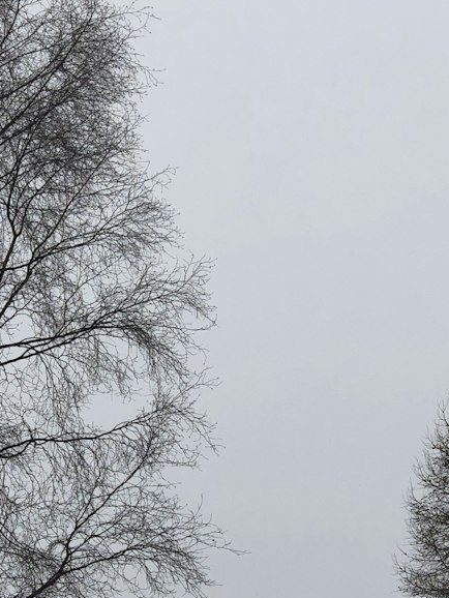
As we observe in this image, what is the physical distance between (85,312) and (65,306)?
8.4 inches

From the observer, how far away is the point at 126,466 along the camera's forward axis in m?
8.99

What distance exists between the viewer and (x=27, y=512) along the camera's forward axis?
8724 millimetres

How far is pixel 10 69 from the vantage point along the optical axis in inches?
408

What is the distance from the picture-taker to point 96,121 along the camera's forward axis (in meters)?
10.3

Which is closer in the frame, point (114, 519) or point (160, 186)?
point (114, 519)

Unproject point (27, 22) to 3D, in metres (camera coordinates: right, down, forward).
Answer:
(-2.02, -2.80, 10.53)

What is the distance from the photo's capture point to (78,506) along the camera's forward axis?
28.2ft

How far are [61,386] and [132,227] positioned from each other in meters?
1.72

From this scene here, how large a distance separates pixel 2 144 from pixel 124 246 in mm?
1566

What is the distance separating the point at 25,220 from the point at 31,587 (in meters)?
3.43

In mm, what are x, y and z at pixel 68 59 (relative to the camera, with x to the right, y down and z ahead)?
(-1577, -2391, 10391)

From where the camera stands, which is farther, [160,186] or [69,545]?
[160,186]

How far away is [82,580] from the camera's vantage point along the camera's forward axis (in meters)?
8.45

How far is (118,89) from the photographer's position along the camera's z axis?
10.6m

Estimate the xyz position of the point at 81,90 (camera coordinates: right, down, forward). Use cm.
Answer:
(-145, -208, 1036)

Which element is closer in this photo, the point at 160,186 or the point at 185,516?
the point at 185,516

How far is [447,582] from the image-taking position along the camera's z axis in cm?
2216

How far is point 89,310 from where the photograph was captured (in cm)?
959

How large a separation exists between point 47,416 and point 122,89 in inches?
137

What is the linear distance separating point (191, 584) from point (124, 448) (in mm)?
1377
